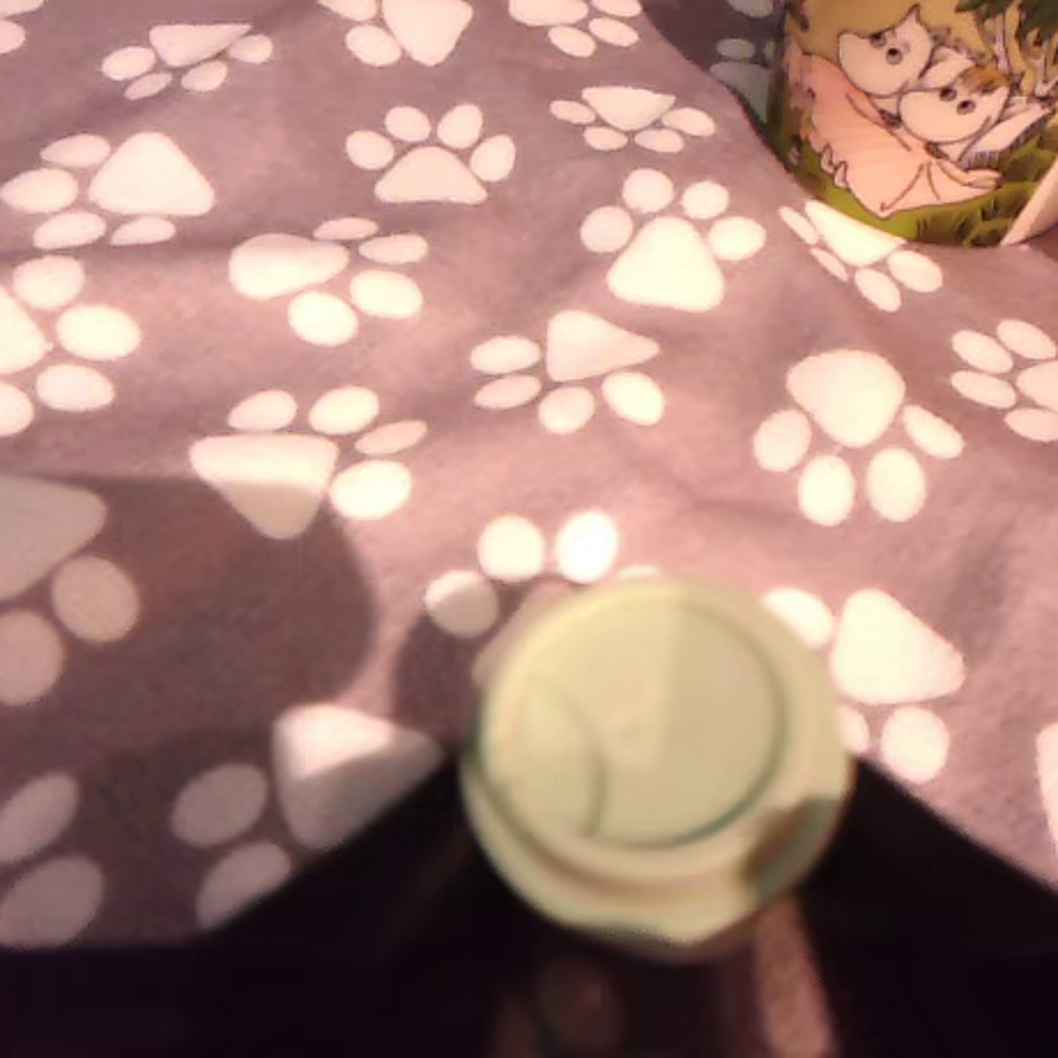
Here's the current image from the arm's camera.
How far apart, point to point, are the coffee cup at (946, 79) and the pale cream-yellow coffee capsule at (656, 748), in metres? 0.142
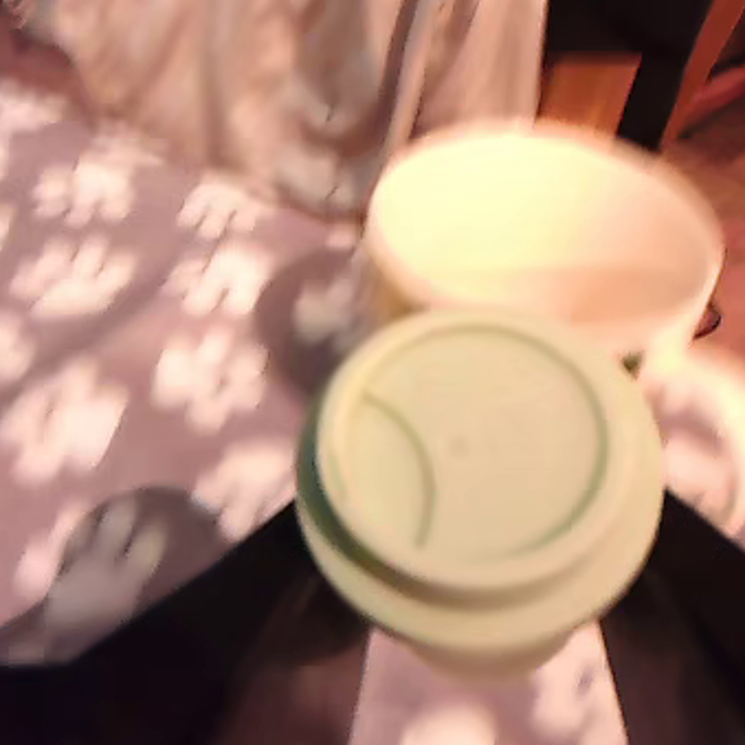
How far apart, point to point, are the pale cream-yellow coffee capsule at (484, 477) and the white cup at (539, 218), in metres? 0.182
